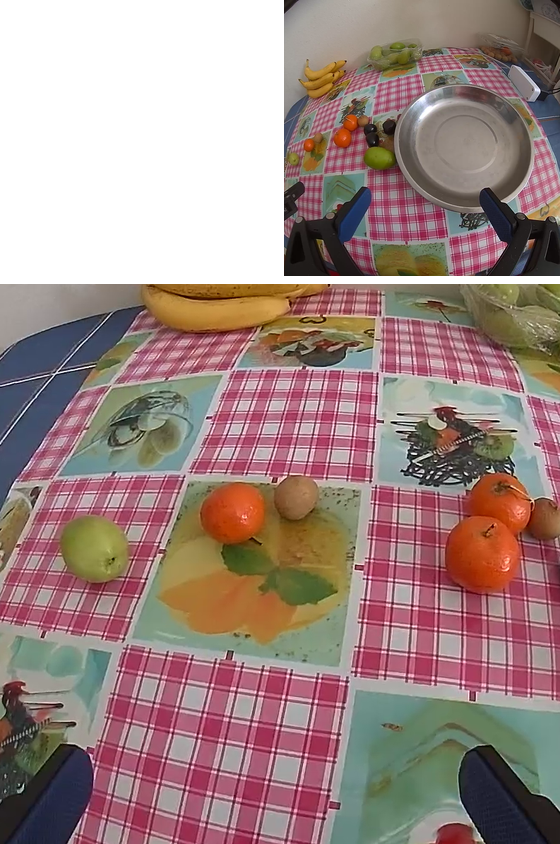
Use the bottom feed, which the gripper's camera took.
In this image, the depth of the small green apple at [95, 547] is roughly 22.7 cm.
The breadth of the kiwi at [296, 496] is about 2.6 cm.
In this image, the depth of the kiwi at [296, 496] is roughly 23.5 cm.
